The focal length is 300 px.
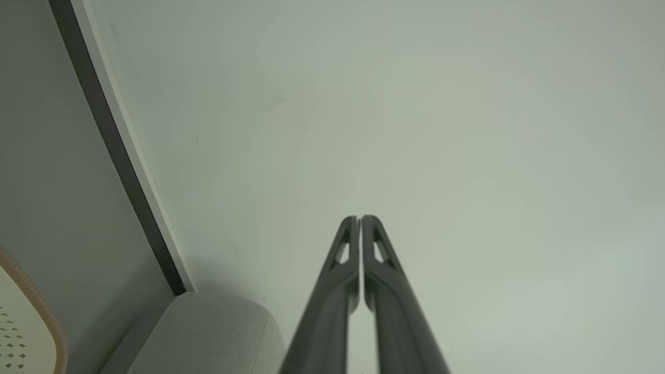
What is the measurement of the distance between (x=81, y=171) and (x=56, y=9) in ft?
0.94

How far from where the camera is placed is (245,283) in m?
0.84

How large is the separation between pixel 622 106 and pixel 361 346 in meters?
0.84

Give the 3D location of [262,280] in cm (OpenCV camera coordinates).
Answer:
(-19.9, 26.5, 83.1)

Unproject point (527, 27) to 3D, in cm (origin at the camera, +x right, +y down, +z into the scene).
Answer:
(33.4, -27.5, 48.2)

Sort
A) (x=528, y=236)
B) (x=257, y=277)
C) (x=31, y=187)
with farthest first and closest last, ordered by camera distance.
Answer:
1. (x=257, y=277)
2. (x=528, y=236)
3. (x=31, y=187)

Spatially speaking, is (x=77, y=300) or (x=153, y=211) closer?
(x=77, y=300)

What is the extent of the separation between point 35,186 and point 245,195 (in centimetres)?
35.3

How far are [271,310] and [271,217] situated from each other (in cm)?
34.9

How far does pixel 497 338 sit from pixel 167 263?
40.01 inches

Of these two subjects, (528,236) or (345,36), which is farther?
(528,236)

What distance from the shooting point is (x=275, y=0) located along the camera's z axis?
50.0cm

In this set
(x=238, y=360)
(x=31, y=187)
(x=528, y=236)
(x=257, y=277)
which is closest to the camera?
(x=31, y=187)

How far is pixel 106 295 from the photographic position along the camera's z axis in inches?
24.77

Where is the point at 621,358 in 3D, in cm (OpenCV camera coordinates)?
(97.2, 57.9, 84.9)

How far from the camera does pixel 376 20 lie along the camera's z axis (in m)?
0.50

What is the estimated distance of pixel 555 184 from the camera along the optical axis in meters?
0.60

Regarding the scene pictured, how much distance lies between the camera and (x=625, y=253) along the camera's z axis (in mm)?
659

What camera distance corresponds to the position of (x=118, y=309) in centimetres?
66.4

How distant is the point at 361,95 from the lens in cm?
56.4

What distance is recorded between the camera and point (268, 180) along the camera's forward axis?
672 mm

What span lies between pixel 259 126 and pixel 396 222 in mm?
376
